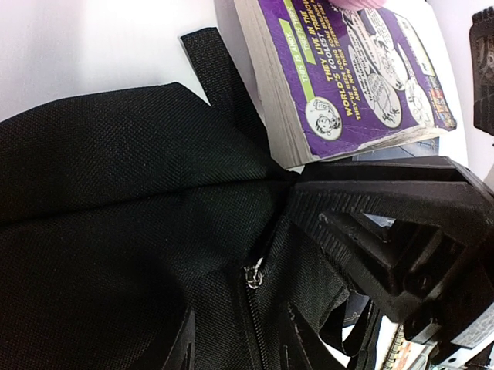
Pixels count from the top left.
(1) what side of the gripper is the purple book at [363, 85] on, horizontally speaking, in this image? Answer in JSON.
Solution: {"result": "right"}
(2) In the camera's frame, what displacement brings the purple book at [363, 85] to where the zipper at [255, 277] is? Give left/right, up/down and forward/back. Measure in cm. A rough figure will do. Count right and up and forward as positive. Answer in JSON.
Solution: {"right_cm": -7, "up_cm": -10, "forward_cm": -3}
